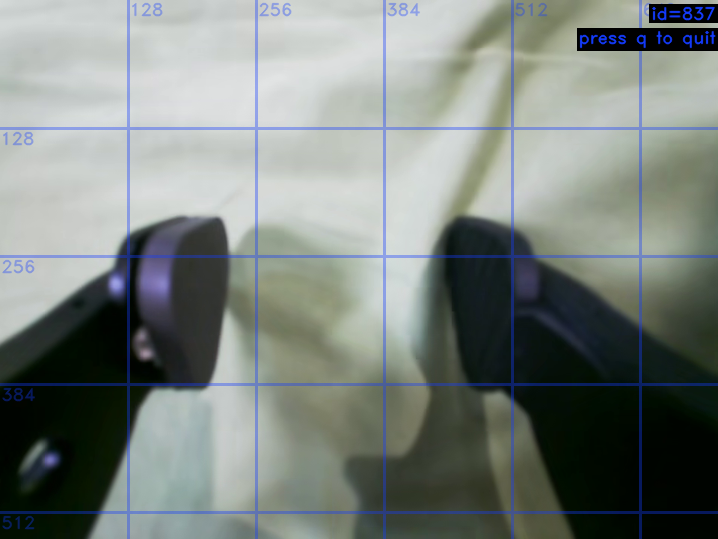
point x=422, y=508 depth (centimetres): 13
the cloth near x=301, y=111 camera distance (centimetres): 13
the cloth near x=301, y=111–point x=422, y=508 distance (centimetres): 13
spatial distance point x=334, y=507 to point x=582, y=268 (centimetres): 11
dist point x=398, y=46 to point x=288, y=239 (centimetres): 7
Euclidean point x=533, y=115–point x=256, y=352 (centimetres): 12
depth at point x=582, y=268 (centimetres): 13
